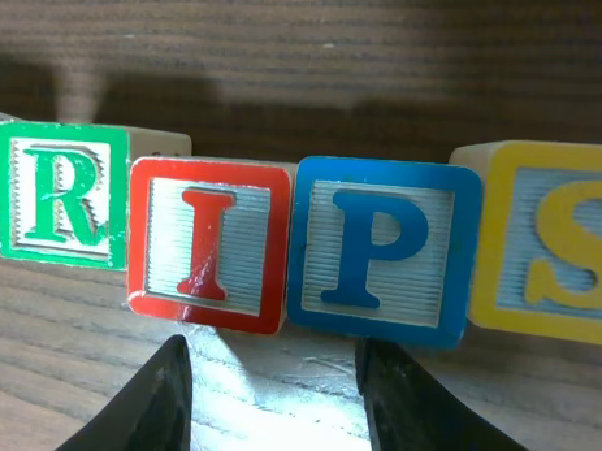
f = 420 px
Query: Imagine showing someone this image flipped left-to-right; which object would they see farther left, the block @ (579, 270) or the cube @ (386, 215)?
A) the block
B) the cube
Result: A) the block
Query: From the camera's view, can you rule out the block @ (579, 270) being to the left of the cube @ (386, 215)?
A) no
B) yes
Result: B) yes
